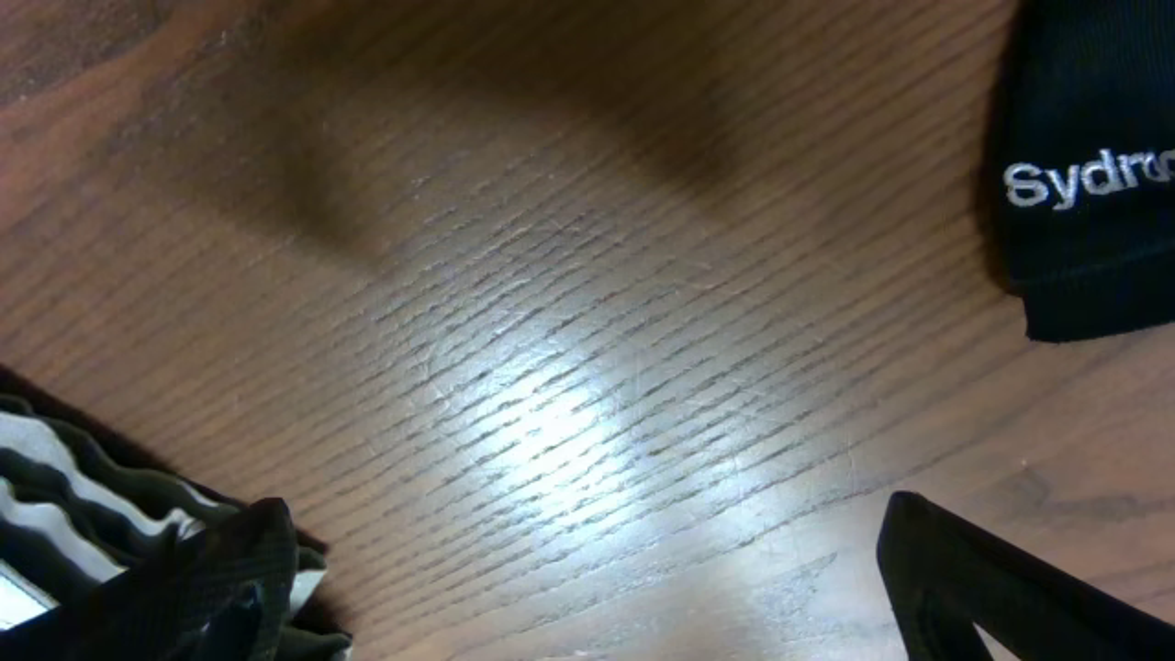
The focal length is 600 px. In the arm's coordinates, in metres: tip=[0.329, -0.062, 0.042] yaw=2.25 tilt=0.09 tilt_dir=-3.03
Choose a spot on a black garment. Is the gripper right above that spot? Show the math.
Black garment: pixel (1084, 129)
Where the gripper would land: (571, 396)
Error right in the image ≈ 0.101 m
Error up in the image ≈ 0.063 m
Image right, in the arm's axes = (cos(yaw), sin(yaw)) = (cos(2.25), sin(2.25)) = (-0.628, 0.778)
Image up, in the arm's axes = (-sin(yaw), cos(yaw)) = (-0.778, -0.628)
Move = error right · image right + error up · image up = 0.101 · (-0.628, 0.778) + 0.063 · (-0.778, -0.628) = (-0.112, 0.039) m
New position = tip + move = (0.329, -0.062) + (-0.112, 0.039) = (0.217, -0.023) m
Length of the move = √((-0.112)² + 0.039²) = 0.119 m
Lined up (within 0.02 m)? 0.119 ≥ 0.02, so no
